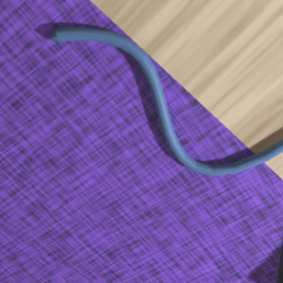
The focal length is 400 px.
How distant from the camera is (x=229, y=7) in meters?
0.178

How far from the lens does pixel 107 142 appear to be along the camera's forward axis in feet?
0.714

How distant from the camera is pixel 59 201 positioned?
0.239m

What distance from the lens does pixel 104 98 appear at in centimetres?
20.6

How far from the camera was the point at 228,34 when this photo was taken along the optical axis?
184 millimetres

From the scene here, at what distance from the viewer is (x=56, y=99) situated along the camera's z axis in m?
0.210

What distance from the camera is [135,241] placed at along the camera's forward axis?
0.247 m
